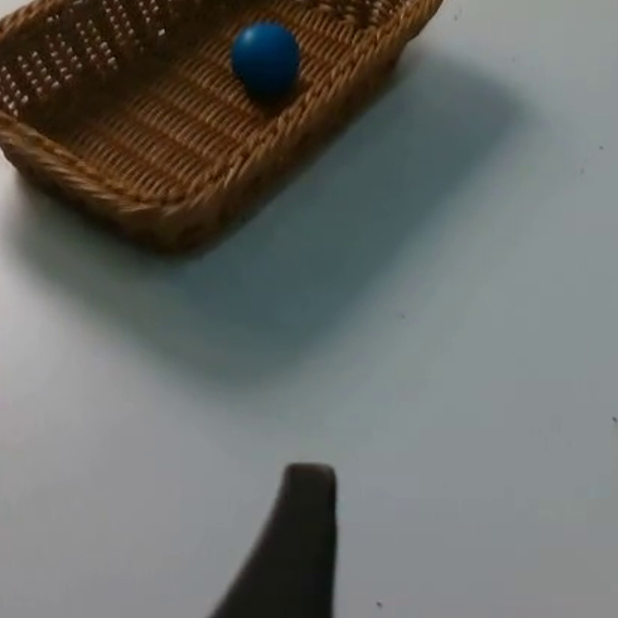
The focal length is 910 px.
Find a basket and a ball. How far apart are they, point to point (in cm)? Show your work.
Basket: at (59, 157), depth ~ 47.6 cm
Ball: at (264, 59), depth ~ 56.9 cm
Difference in the image plane ~ 12.7 cm
Depth difference = 56.9 - 47.6 = 9.3 cm
Total distance = sqrt(difference in the image plane**2 + depth difference**2) = sqrt(12.7**2 + 9.3**2) = 15.7 cm
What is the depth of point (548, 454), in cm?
44.2
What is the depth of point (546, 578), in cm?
40.2
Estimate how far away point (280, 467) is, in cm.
43.4
